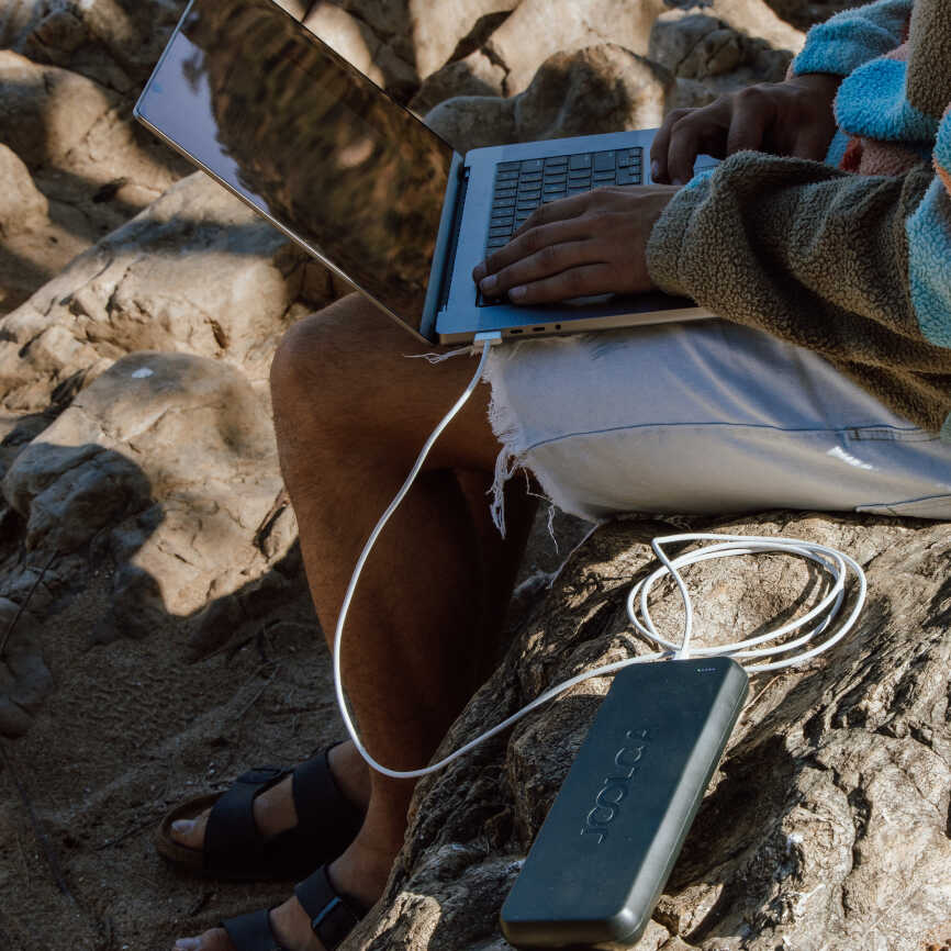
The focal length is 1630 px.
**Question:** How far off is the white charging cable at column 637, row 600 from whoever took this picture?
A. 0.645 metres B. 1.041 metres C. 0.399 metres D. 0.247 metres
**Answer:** B

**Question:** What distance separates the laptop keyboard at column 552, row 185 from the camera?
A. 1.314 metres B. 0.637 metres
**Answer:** A

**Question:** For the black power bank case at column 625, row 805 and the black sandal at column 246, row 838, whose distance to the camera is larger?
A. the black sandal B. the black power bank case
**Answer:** A

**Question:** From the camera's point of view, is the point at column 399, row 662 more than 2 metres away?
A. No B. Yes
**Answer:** A

